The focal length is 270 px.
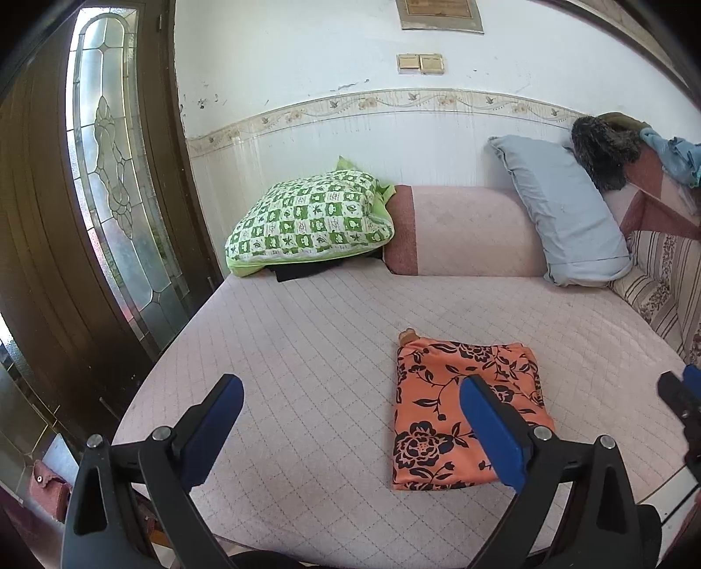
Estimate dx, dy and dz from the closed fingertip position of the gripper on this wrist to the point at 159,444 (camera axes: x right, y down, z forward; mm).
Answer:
(-58, 9, -72)

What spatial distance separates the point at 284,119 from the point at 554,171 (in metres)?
0.984

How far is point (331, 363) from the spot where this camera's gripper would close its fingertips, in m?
0.374

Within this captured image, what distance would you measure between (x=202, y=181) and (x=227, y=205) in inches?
6.84

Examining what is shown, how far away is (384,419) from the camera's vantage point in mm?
385

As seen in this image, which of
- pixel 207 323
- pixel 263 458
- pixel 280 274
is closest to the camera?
pixel 263 458

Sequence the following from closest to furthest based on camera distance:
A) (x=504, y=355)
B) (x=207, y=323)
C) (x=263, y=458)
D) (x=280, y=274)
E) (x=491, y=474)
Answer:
(x=491, y=474), (x=263, y=458), (x=504, y=355), (x=207, y=323), (x=280, y=274)

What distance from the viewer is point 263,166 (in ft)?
3.237

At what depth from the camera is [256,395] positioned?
442 millimetres

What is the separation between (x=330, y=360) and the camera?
501 mm

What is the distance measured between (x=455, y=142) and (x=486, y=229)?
38.2 centimetres

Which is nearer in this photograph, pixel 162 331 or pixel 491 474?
pixel 491 474

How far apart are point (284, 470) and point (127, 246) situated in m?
0.901

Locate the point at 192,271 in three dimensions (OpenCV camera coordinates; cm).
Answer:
(-69.7, -13.3, 105.3)

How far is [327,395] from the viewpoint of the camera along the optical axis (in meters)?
0.432

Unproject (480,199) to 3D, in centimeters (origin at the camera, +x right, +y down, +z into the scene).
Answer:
(40.6, -31.4, 72.7)

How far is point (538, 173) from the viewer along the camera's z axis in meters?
0.601

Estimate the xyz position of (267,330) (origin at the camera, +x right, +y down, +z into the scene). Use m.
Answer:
(-0.188, 0.068, 0.596)

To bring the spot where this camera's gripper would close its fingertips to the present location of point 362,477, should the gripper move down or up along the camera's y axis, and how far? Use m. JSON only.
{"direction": "down", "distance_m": 0.202}

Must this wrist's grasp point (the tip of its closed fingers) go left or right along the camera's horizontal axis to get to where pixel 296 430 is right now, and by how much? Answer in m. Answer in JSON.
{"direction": "left", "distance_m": 0.081}

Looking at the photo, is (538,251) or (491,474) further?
(538,251)

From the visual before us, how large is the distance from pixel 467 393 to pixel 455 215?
724 millimetres

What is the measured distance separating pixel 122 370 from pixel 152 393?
420 millimetres

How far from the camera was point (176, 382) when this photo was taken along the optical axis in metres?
0.476

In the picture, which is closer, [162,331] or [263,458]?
[263,458]

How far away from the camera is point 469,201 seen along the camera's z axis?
2.383ft

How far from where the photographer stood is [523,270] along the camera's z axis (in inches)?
27.37
